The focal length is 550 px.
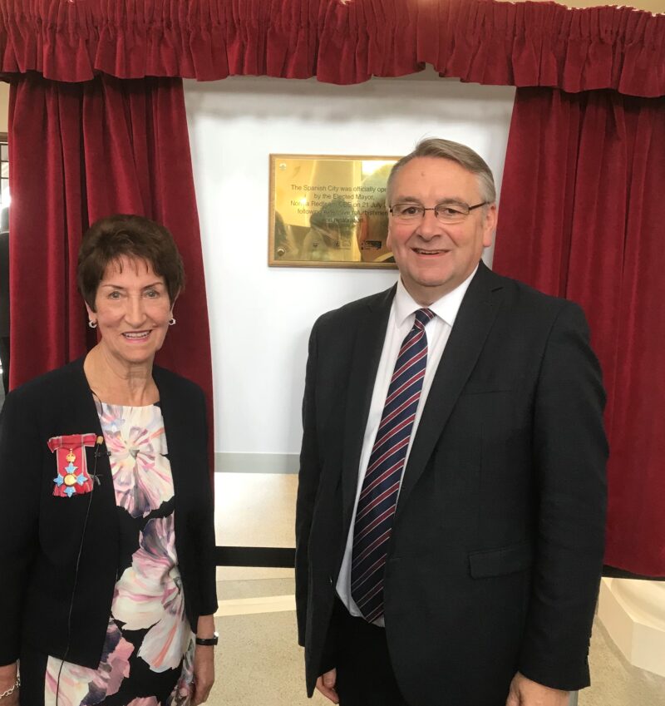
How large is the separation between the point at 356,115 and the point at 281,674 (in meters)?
1.99

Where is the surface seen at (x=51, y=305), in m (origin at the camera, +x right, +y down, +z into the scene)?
(-0.82, -0.14, 1.61)

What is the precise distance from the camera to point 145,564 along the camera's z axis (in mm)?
1148

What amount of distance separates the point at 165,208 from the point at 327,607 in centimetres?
115

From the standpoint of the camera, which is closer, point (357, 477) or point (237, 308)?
point (357, 477)

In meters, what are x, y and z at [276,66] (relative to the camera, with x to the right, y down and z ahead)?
(-0.15, -0.76, 1.46)

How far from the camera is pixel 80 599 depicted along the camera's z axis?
1093 millimetres

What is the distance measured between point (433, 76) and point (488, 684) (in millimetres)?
1566

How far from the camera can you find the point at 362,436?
3.69 feet

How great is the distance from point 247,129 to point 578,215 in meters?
1.01

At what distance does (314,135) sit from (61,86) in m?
0.73

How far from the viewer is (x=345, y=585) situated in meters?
1.19

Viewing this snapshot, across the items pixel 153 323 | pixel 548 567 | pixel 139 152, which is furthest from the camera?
pixel 139 152

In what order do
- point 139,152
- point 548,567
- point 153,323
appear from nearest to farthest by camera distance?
point 548,567
point 153,323
point 139,152

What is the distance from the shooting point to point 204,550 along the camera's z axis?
1.27 meters

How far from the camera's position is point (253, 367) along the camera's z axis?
1739 millimetres

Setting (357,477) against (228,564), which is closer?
(357,477)

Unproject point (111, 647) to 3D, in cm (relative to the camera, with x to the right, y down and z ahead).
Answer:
(-45, 61, 113)

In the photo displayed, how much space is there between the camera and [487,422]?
1.01 m

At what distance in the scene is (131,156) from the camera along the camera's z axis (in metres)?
1.58

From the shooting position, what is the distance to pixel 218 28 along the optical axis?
1.46m

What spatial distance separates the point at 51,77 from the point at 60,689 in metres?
1.47

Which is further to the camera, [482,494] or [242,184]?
[242,184]
